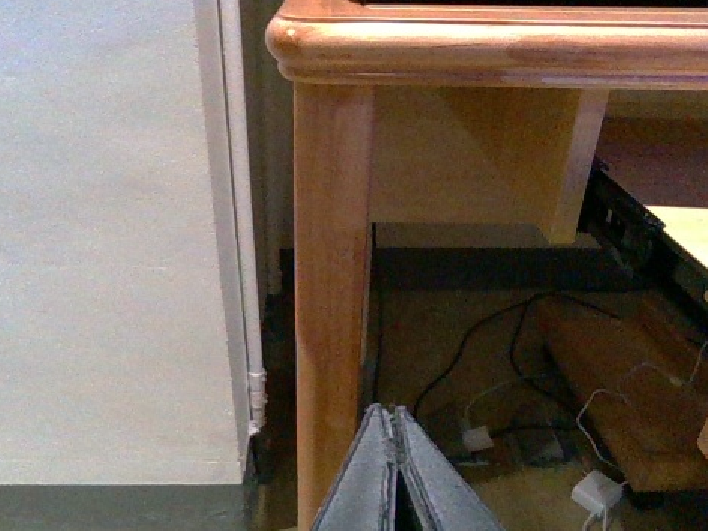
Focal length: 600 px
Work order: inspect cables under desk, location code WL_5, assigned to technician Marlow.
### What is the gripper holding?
The gripper isn't holding anything.

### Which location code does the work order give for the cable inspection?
WL_5

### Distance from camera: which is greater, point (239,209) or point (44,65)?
point (239,209)

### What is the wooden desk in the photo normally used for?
It is used as a surface for working, writing or using a computer.

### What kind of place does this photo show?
Under a wooden desk, beside a white wall

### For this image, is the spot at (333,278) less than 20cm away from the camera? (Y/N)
N

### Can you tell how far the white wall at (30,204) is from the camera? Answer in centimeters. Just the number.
60.0

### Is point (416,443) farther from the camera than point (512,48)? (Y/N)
N

